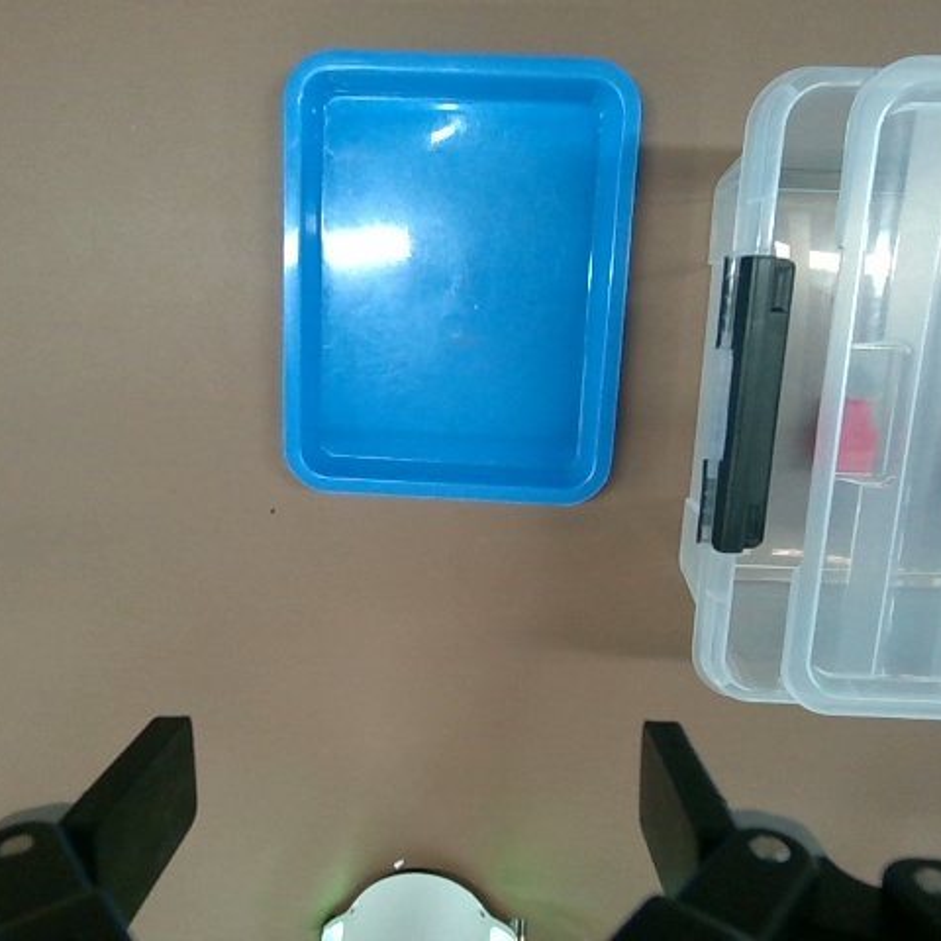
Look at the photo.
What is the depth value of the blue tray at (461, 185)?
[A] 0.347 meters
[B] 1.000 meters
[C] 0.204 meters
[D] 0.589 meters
[D]
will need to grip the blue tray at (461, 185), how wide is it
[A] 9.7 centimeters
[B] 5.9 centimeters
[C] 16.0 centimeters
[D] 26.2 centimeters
[D]
